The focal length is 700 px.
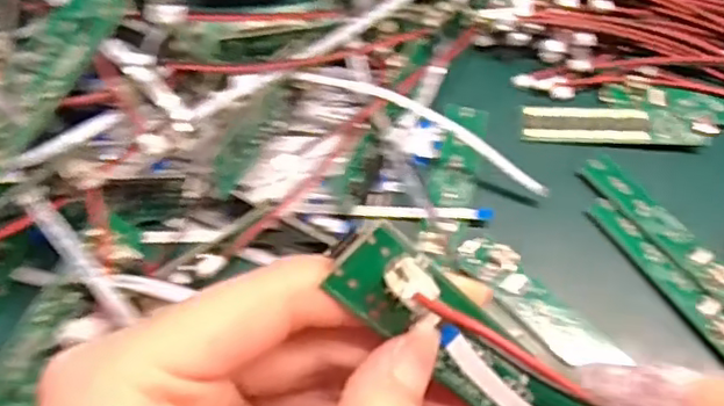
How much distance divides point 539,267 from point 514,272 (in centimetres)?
1.6

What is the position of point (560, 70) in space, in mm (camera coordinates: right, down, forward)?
(94, -63, 318)

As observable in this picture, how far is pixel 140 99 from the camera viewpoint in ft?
0.947

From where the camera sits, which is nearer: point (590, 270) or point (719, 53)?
point (590, 270)

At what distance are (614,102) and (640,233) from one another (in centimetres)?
6.7

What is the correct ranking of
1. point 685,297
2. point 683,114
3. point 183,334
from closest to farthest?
point 183,334 → point 685,297 → point 683,114

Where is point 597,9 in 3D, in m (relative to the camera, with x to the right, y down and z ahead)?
(0.111, -0.091, 0.312)

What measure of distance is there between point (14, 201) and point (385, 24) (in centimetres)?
15.6

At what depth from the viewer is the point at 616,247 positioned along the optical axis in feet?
0.930

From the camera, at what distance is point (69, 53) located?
0.276 meters

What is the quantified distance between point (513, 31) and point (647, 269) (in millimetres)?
123

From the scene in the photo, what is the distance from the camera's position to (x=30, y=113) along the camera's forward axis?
0.270 meters

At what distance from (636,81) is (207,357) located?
0.248 meters

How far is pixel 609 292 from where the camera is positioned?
27.9cm

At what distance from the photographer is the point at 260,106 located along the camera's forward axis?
11.44 inches

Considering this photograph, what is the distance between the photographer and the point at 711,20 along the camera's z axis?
1.041ft

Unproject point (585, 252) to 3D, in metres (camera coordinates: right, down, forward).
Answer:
(0.094, 0.021, 0.287)

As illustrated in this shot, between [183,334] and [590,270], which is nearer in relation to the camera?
[183,334]

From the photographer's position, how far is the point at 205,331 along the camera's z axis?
0.440ft

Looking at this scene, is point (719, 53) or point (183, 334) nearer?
point (183, 334)

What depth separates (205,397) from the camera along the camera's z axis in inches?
5.46

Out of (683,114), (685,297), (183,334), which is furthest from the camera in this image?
(683,114)

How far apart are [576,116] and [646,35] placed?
59 mm
